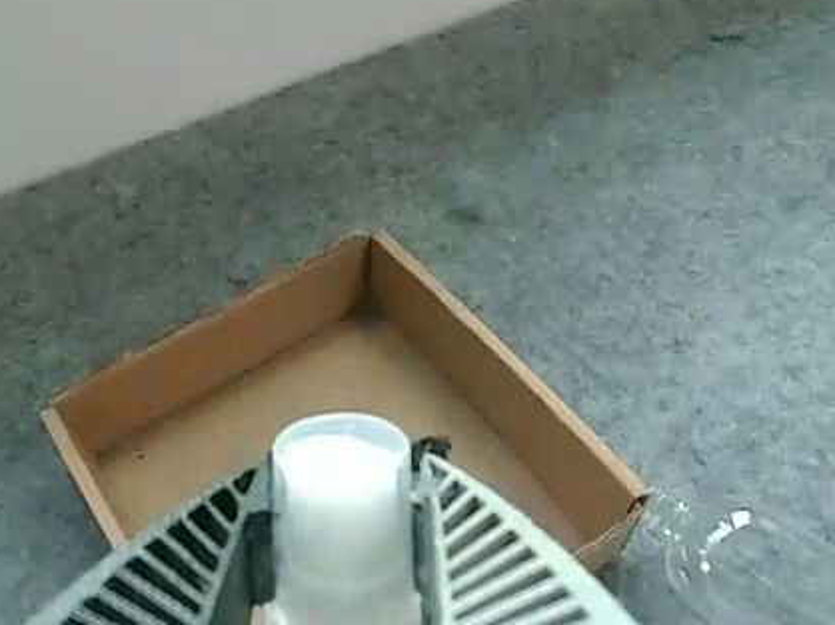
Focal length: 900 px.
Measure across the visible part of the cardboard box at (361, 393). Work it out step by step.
Actual size ~ 17.6 cm
Edge pixels: (84, 379), (565, 405)
Size in the image = sqrt((565 - 84)**2 + (405 - 379)**2) = 482 px
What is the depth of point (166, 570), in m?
0.109
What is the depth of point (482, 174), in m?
0.449
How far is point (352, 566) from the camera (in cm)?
12.2
